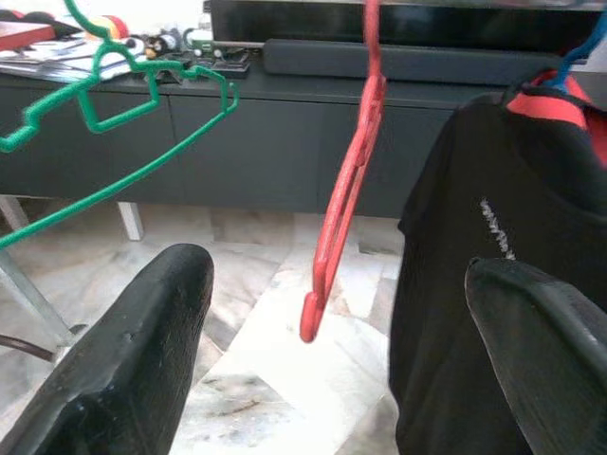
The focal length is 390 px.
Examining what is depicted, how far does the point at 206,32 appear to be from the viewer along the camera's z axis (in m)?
1.14

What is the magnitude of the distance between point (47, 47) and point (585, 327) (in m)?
1.16

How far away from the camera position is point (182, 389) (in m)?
0.08

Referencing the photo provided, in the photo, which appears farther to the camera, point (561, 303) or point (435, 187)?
point (435, 187)

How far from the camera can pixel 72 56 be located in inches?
36.39

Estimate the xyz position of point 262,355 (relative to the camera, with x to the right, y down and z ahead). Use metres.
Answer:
(-0.110, 0.322, 0.965)

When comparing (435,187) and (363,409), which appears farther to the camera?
(363,409)

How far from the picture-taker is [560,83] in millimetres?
284

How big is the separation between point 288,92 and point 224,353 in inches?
25.65

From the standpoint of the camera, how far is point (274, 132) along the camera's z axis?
931 millimetres

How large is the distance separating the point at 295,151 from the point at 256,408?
606 millimetres

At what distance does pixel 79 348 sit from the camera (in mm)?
61

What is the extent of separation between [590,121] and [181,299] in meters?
0.31

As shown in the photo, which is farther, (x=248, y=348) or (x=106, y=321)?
(x=248, y=348)

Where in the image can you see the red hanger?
[342, 200]

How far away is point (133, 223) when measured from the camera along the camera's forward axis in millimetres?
1272

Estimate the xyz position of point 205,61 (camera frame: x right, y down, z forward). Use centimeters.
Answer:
(-28.3, -46.5, 108.1)

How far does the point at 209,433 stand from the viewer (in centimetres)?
81.1
